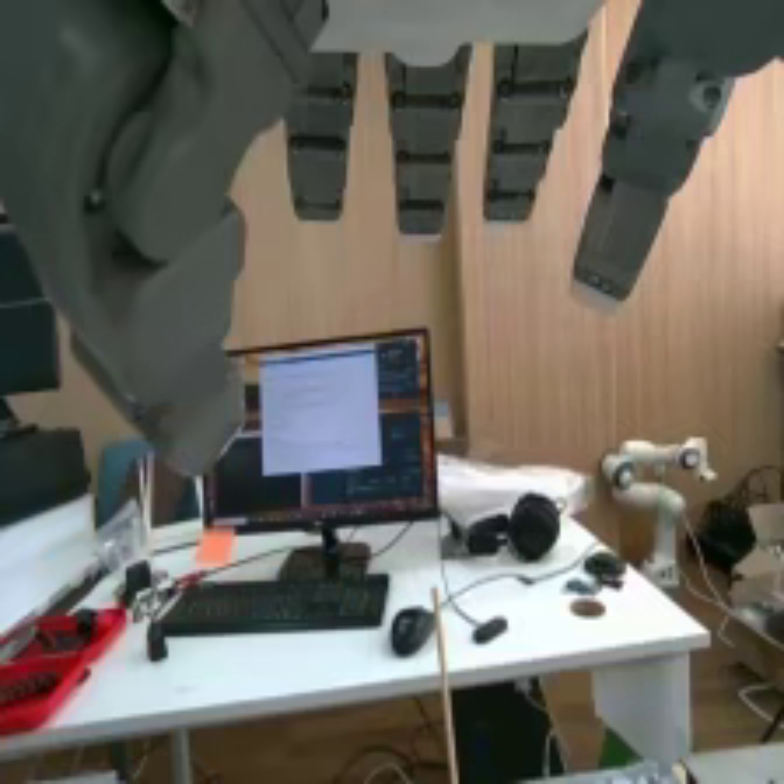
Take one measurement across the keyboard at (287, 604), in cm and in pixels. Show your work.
True size ≈ 42.0 cm
Opposite edges: (169, 610), (382, 601)
Size in pixels = √((382 − 169)² + (610 − 601)²) = 213 px
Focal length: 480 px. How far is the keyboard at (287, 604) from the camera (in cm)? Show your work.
Distance = focal length × true size / size in pixels = 480 × 42.0 / 213 = 94.6 cm
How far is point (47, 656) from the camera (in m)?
0.793
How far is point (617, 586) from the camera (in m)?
0.886
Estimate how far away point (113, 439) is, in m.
2.656
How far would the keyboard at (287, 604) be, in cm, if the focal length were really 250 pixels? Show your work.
Distance = focal length × true size / size in pixels = 250 × 42.0 / 213 = 49.3 cm
